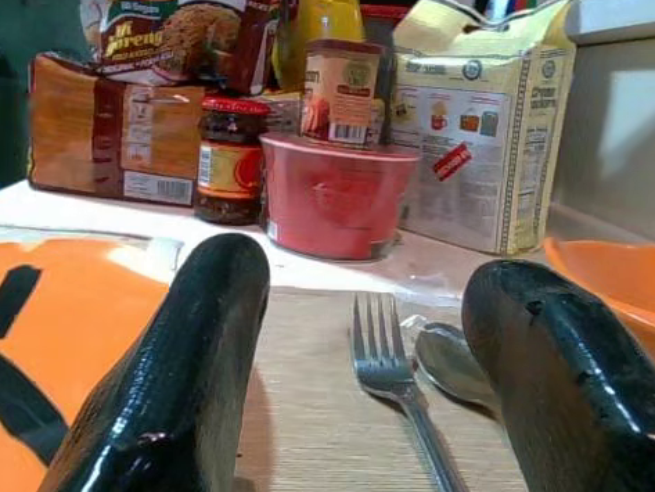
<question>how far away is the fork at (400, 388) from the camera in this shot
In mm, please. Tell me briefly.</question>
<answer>The camera is 243 mm from the fork at (400, 388).</answer>
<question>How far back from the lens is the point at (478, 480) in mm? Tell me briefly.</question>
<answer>Close to 196 mm.</answer>
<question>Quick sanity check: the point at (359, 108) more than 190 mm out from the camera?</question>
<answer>yes</answer>
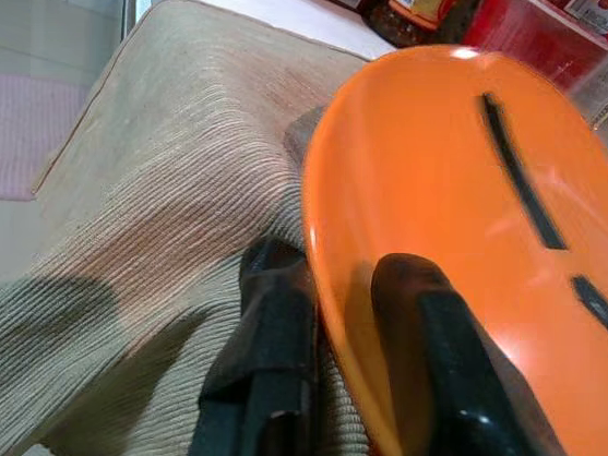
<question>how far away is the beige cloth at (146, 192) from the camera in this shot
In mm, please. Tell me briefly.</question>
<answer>The camera is 116 mm from the beige cloth at (146, 192).</answer>
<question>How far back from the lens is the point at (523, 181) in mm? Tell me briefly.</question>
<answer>Close to 184 mm.</answer>
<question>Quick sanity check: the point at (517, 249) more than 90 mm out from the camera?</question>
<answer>yes</answer>
